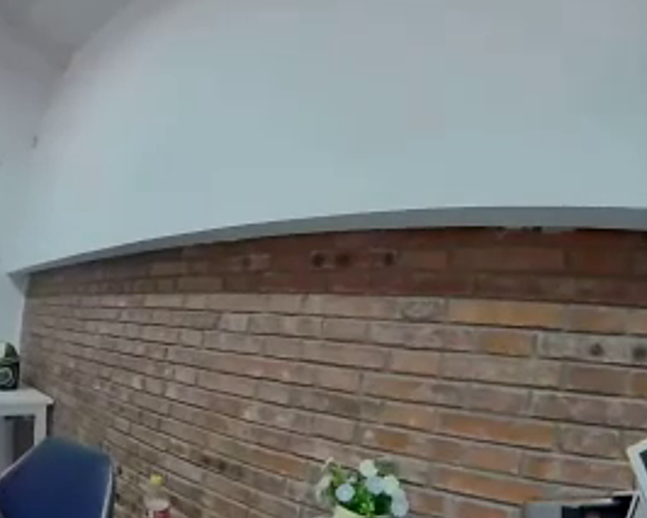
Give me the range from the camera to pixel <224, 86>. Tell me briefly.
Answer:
1122 mm.
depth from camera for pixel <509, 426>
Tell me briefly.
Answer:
584 mm or so.
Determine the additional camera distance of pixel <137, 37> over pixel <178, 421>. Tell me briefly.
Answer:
693 mm farther.
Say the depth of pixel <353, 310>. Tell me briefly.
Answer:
I'd estimate 832 mm.
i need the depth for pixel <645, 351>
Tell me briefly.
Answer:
Close to 499 mm.
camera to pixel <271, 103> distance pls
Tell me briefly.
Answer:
Roughly 975 mm.
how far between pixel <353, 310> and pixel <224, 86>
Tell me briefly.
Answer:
Straight line: 804 mm.
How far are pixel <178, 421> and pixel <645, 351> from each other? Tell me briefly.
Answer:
Looks like 1227 mm.
